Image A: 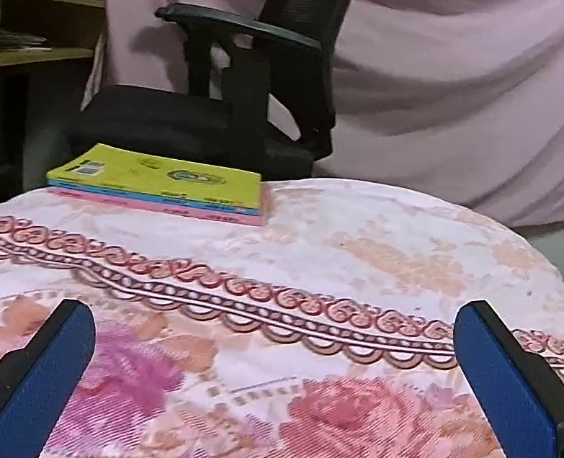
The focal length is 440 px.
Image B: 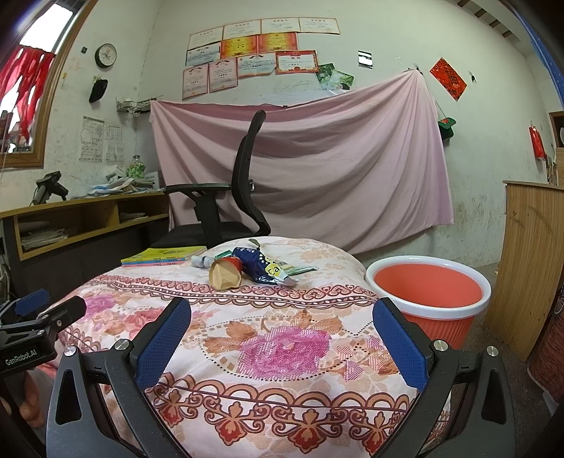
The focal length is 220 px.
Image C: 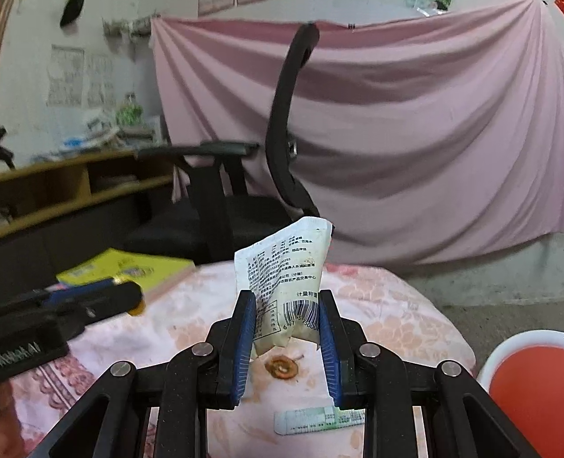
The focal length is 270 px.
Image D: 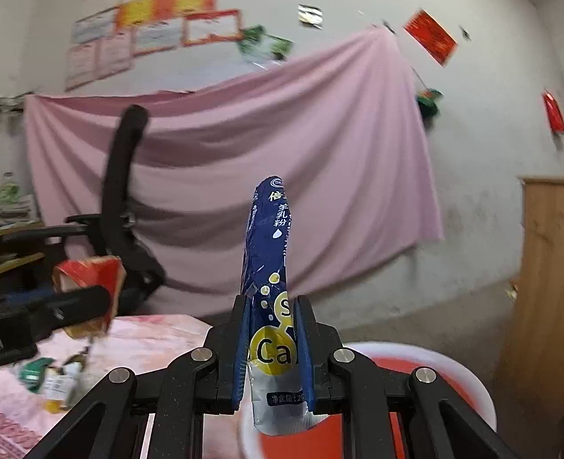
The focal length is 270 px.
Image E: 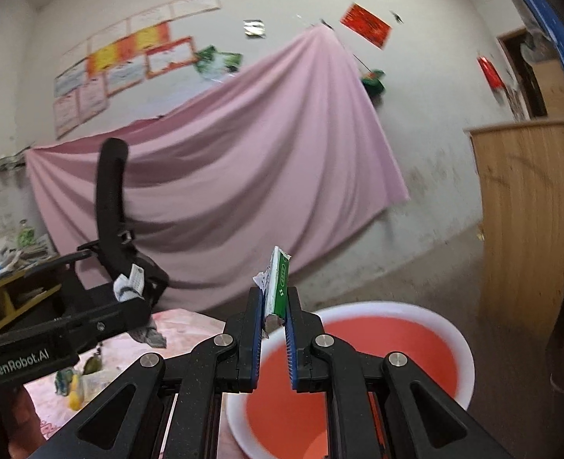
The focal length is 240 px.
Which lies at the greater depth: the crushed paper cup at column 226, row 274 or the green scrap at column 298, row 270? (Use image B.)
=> the green scrap
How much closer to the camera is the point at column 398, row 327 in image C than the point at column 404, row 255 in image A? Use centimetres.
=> 15.0cm
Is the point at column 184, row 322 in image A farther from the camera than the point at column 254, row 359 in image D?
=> yes
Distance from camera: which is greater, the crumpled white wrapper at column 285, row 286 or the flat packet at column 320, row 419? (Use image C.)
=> the flat packet
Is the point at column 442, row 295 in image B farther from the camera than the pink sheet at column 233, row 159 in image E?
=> no
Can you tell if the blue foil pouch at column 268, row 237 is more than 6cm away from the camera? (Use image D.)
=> yes
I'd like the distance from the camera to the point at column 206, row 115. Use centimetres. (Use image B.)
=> approximately 114.5cm
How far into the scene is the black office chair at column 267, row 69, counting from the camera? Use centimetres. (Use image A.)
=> approximately 60.7cm
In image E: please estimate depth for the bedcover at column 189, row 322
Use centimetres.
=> approximately 35.5cm
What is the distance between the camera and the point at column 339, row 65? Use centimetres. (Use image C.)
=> approximately 84.7cm
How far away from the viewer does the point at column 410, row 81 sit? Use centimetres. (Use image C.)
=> approximately 82.7cm
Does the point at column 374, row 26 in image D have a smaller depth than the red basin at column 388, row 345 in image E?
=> no
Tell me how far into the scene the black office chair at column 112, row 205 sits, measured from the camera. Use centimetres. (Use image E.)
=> approximately 59.6cm
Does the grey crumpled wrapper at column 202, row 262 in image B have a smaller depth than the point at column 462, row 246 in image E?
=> yes
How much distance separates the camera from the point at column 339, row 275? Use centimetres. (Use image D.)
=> approximately 117.6cm
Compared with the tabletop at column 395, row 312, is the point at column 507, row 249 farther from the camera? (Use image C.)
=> yes
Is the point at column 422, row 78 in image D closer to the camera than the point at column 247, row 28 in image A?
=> no
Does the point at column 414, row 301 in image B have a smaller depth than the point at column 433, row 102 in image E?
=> yes
